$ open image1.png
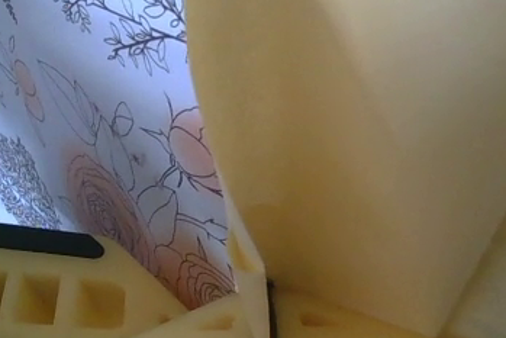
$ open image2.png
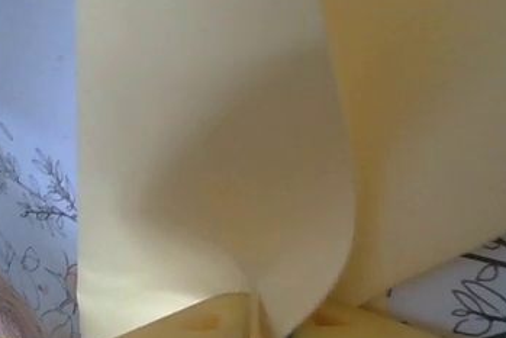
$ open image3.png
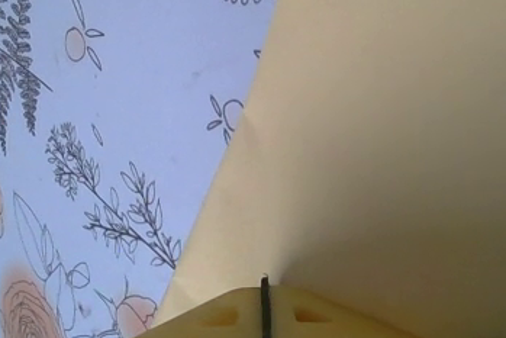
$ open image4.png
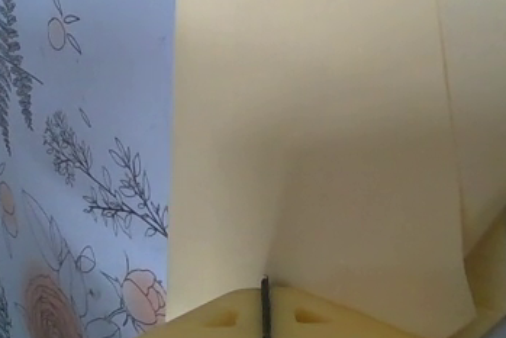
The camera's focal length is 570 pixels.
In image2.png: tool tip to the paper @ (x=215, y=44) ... 2 in
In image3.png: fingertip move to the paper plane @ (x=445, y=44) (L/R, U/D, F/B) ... 1 in to the right; 2 in up; 0 in back
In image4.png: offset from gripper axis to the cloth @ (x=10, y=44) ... 3 in to the left; 1 in up
